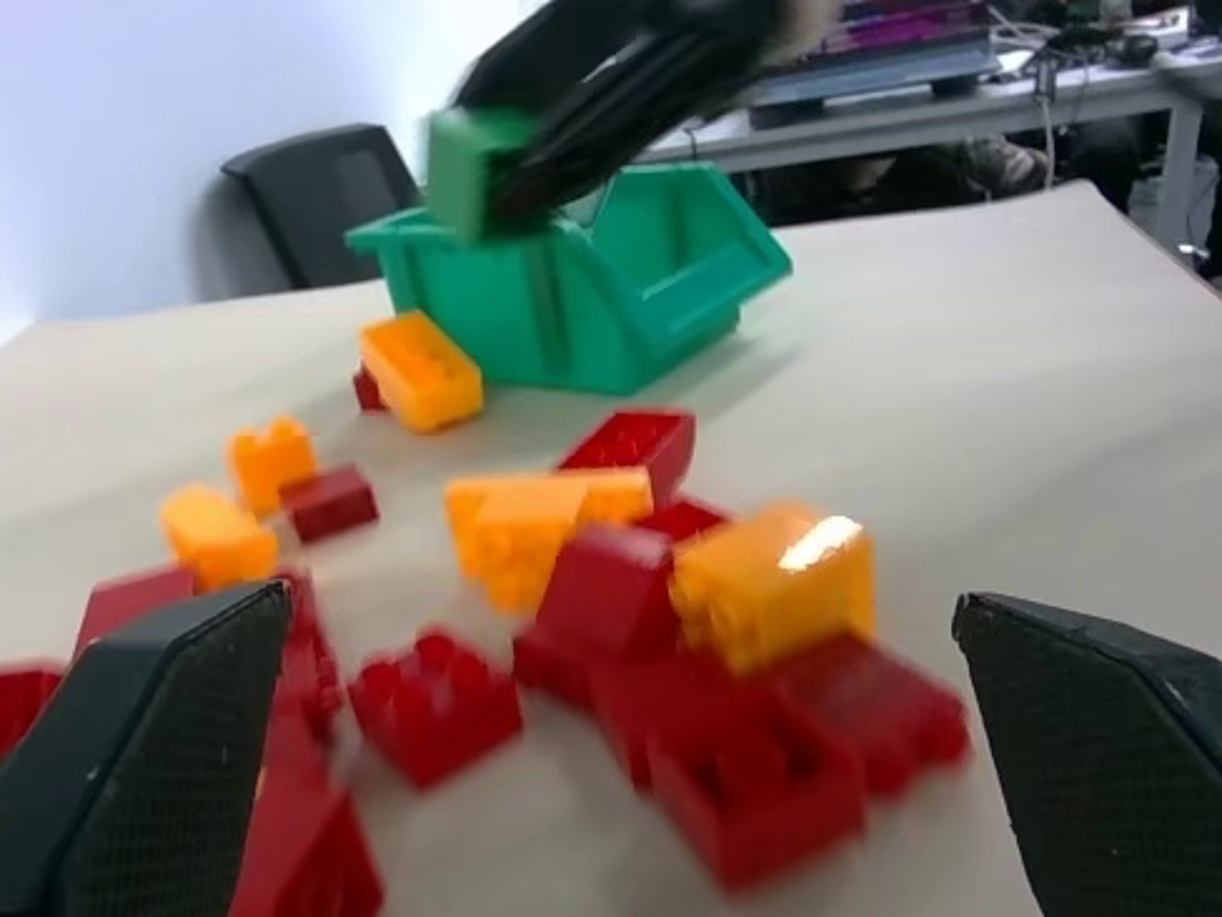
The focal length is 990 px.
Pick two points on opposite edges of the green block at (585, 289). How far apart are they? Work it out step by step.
Real size ≈ 17.2 cm
Endpoints: (435, 318), (782, 252)
Size in the image = √((782 − 435)² + (318 − 252)²) = 353 px
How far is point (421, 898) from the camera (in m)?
0.207
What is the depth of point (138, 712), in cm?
6.8
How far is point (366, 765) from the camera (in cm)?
24.7
